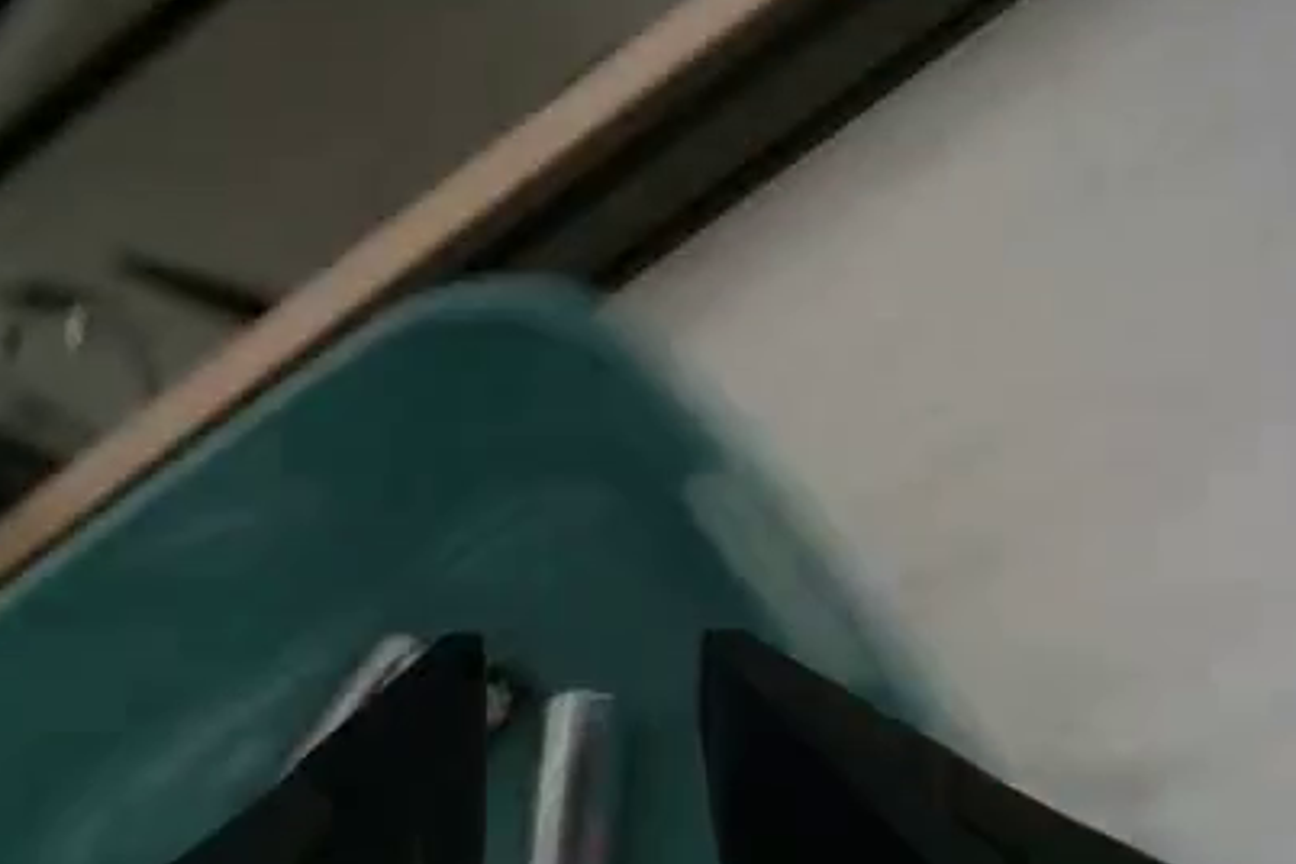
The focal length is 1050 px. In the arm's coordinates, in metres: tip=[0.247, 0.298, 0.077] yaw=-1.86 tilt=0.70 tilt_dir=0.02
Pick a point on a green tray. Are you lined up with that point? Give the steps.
Green tray: pixel (262, 617)
Spot straight below the gripper: (654, 730)
Gap right in the picture ≈ -0.063 m
Gap up in the picture ≈ 0.018 m
Picture right, in the arm's axes = (cos(yaw), sin(yaw)) = (cos(-1.86), sin(-1.86)) = (-0.285, -0.958)
Picture up, in the arm's axes = (-sin(yaw), cos(yaw)) = (0.958, -0.285)
Move = gap right × picture right + gap up × picture up = -0.063 × (-0.285, -0.958) + 0.018 × (0.958, -0.285) = (0.035, 0.055) m
Goal = tip + move = (0.247, 0.298) + (0.035, 0.055) = (0.282, 0.353) m
Length of the move = √(0.035² + 0.055²) = 0.065 m
Lined up (within 0.02 m)? 0.065 ≥ 0.02, so no
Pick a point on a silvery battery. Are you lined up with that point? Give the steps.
Silvery battery: pixel (565, 843)
Spot straight below the gripper: (654, 730)
Gap right in the picture ≈ -0.013 m
Gap up in the picture ≈ -0.017 m
Picture right, in the arm's axes = (cos(yaw), sin(yaw)) = (cos(-1.86), sin(-1.86)) = (-0.285, -0.958)
Picture up, in the arm's axes = (-sin(yaw), cos(yaw)) = (0.958, -0.285)
Move = gap right × picture right + gap up × picture up = -0.013 × (-0.285, -0.958) + (-0.017) × (0.958, -0.285) = (-0.013, 0.017) m
Goal = tip + move = (0.247, 0.298) + (-0.013, 0.017) = (0.234, 0.315) m
Length of the move = √((-0.013)² + 0.017²) = 0.021 m
Lined up (within 0.02 m)? 0.021 ≥ 0.02, so no
